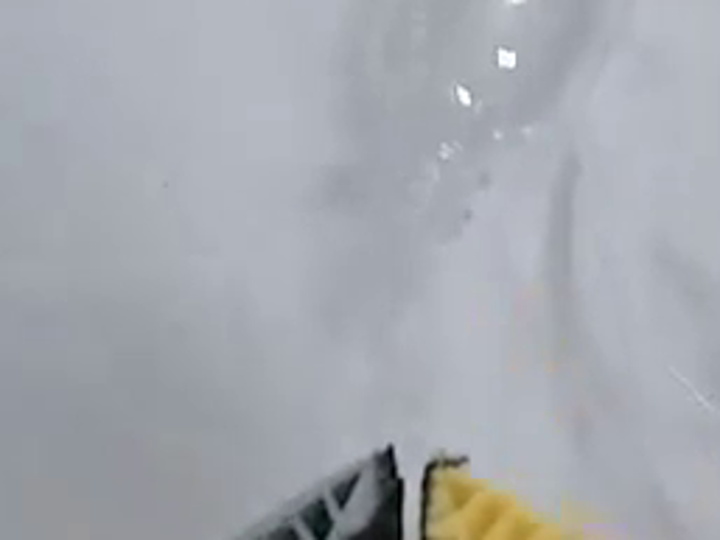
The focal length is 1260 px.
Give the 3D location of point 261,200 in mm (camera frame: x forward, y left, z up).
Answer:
(263, 20, 14)

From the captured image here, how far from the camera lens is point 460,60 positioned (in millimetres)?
260

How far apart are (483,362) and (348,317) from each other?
2.9 cm

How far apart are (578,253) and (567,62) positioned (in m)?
0.041

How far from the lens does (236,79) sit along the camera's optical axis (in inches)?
10.79

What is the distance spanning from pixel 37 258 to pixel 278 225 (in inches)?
2.07

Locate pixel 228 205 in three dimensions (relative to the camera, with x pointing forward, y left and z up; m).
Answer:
(0.265, 0.027, 0.013)

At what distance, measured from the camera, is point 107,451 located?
255 millimetres

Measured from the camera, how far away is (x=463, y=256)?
24.6cm

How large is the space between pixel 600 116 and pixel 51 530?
0.134 m

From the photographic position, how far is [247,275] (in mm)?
259

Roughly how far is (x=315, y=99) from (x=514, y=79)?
0.139ft

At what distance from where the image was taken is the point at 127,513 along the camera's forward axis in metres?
0.250

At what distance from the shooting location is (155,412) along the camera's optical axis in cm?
25.5

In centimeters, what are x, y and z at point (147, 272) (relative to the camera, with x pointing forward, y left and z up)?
(26.5, 4.4, -0.1)

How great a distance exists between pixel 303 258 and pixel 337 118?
0.031m

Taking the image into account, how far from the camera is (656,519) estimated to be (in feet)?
0.724

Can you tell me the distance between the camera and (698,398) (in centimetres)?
22.5
